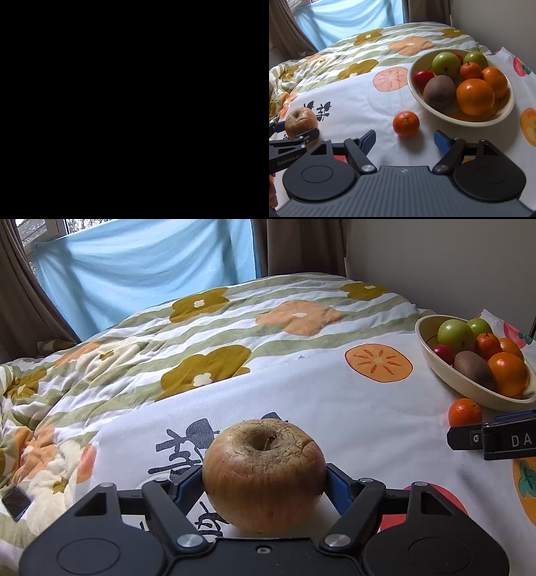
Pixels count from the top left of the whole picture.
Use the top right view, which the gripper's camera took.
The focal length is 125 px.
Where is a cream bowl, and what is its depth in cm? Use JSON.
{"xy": [469, 123], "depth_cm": 13.8}
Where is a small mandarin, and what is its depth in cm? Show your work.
Pixel: (406, 123)
Edge pixels: (392, 126), (419, 122)
Apparent span = sqrt((419 - 392)**2 + (126 - 122)**2) = 27 px
Actual span ~ 3.7 cm
Depth = focal length * actual span / apparent span = 125 * 3.7 / 27 = 17.1 cm
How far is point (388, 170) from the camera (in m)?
0.06
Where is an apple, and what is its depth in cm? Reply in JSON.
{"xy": [301, 122], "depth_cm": 15.2}
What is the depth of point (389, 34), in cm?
92.3
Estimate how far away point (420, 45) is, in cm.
73.9
